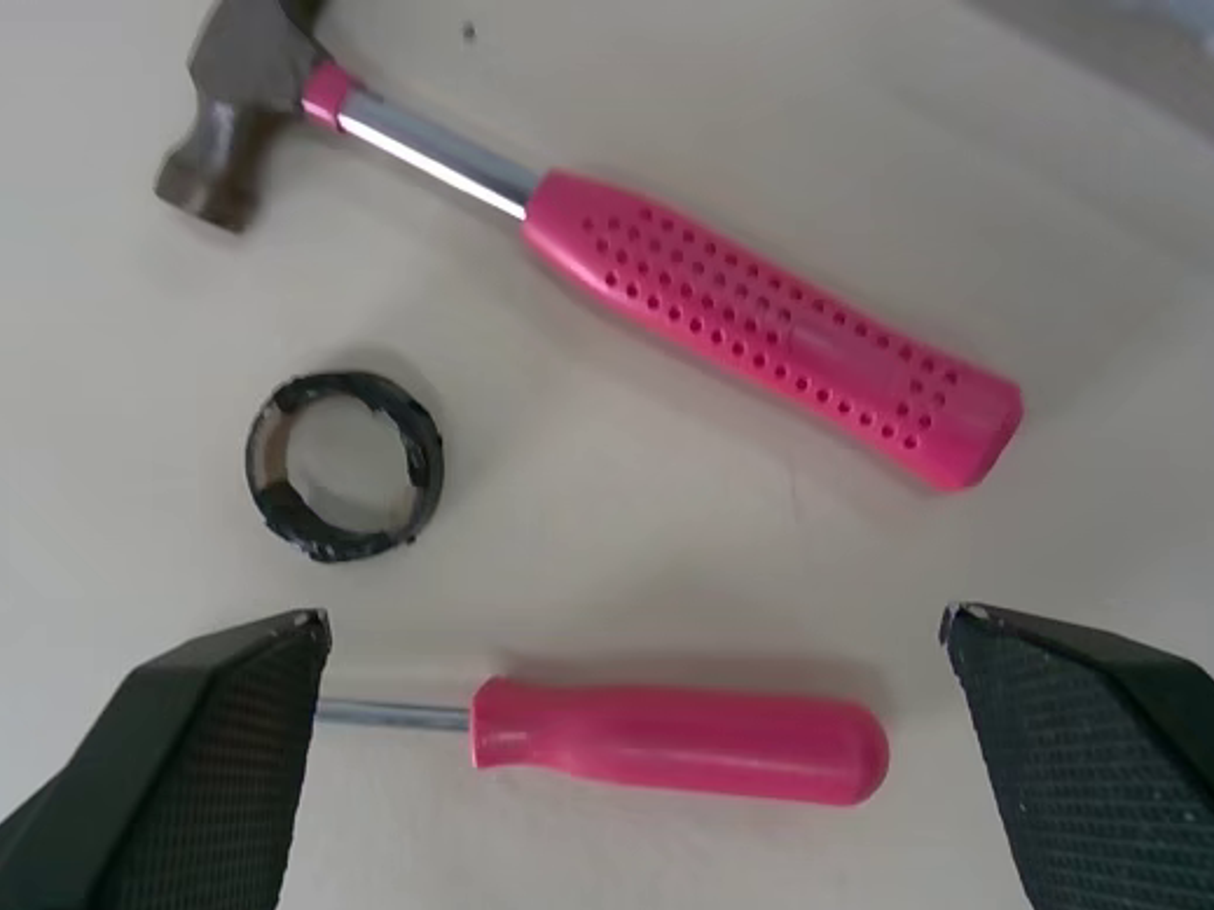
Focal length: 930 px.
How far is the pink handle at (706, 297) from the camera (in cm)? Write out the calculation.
Physical size ≈ 10.3 cm
Edge pixels: (530, 208), (1003, 449)
Apparent size = sqrt((1003 - 530)^2 + (449 - 208)^2) = 531 px
Depth = focal length * physical size / apparent size = 930 * 10.3 / 531 = 18.0 cm
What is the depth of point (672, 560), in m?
0.20
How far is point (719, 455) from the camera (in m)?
0.20
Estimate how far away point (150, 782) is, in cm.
6.2
